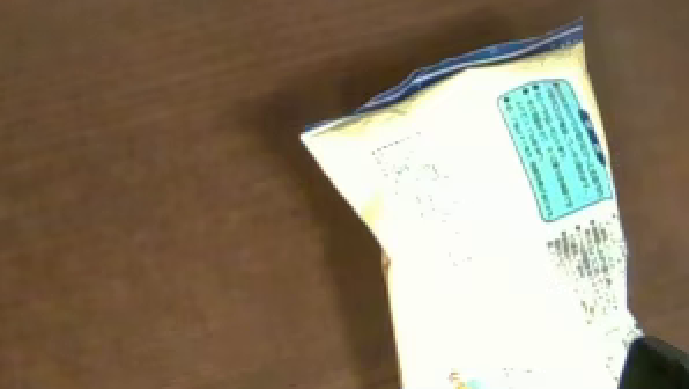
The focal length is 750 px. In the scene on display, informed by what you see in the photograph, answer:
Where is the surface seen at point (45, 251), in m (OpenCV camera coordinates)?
(-0.153, 0.029, 0.371)

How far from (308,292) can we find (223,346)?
47 mm

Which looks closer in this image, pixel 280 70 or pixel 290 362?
pixel 290 362

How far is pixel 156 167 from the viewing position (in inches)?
14.96

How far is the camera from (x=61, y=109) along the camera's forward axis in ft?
1.278

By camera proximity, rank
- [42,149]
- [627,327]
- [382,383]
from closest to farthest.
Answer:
[627,327], [382,383], [42,149]

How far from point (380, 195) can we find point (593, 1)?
162 millimetres

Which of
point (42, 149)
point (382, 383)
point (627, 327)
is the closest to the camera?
point (627, 327)

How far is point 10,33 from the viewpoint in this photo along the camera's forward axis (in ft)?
1.320

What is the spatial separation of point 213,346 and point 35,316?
0.091m

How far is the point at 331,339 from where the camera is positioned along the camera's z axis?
1.172 ft

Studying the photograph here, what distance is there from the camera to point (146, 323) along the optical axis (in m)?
0.361

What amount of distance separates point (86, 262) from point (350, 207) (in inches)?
5.29

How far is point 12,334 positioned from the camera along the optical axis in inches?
14.20

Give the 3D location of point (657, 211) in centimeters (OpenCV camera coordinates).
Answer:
(14.2, 0.7, 36.8)

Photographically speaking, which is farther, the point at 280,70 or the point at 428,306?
the point at 280,70

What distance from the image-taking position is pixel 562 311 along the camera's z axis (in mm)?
326

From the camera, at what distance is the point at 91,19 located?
403 mm

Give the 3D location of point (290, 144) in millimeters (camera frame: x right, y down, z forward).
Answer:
(-29, -25, 381)

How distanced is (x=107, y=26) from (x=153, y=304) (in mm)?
156

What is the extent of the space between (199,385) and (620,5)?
28.1cm

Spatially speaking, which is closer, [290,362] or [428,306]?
[428,306]

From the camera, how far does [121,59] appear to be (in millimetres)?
396
